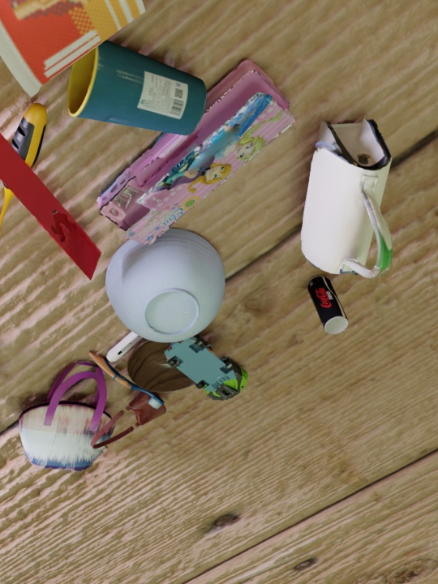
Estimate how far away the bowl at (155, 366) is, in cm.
101.9
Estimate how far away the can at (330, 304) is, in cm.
96.1
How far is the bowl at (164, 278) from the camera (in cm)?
89.9
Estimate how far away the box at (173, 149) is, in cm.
79.7
